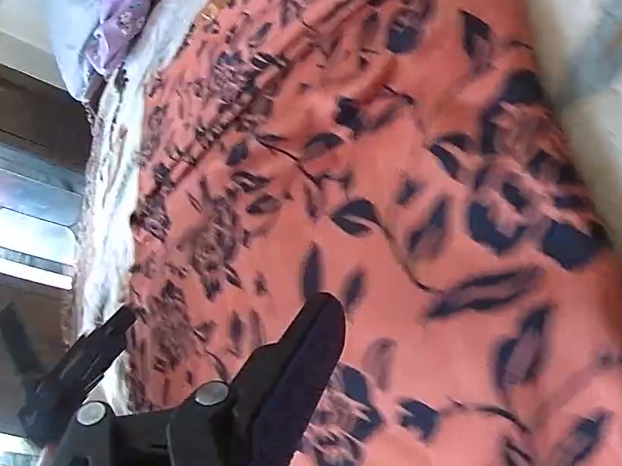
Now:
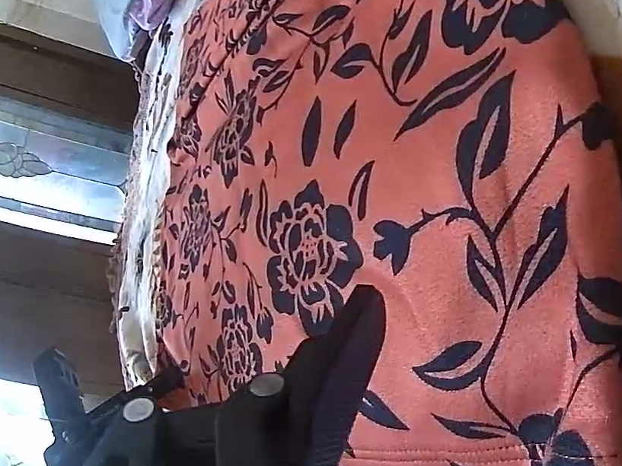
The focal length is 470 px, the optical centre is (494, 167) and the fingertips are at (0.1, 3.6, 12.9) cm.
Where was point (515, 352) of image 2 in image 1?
out of view
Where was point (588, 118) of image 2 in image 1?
out of view
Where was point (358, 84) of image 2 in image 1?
[365, 246]
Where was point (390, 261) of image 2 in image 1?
[418, 433]
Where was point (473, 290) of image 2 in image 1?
out of view
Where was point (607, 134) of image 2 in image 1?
out of view
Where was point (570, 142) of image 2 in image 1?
[616, 377]
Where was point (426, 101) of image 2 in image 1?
[450, 294]
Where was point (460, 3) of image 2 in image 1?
[488, 200]
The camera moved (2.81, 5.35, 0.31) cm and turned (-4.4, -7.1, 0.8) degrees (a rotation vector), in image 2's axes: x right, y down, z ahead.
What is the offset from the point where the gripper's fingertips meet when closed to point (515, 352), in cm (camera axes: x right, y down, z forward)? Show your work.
In image 1: out of view, so can't triangulate
Estimated depth ~ 12.2 cm
Right of the camera ~ 0.6 cm
Down from the camera ~ 5.1 cm
From the fingertips = (right, down, depth) - fingertips = (0.6, 5.1, 12.2) - (0.1, 3.6, 12.9) = (0.5, 1.5, -0.7) cm
Would the fingertips close on that exact spot? maybe
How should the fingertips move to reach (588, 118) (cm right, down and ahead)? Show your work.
In image 1: out of view, so can't triangulate
Estimated depth ~ 11.3 cm
Right of the camera = (x - centre x) * depth / focal length = (588 - 494) * 11.3 / 470 = 2.3 cm
Down from the camera = (y - centre y) * depth / focal length = (118 - 167) * 11.3 / 470 = -1.2 cm
From the fingertips = (right, down, depth) - fingertips = (2.3, -1.2, 11.3) - (0.1, 3.6, 12.9) = (2.2, -4.8, -1.6) cm
Would the fingertips close on that exact spot? no
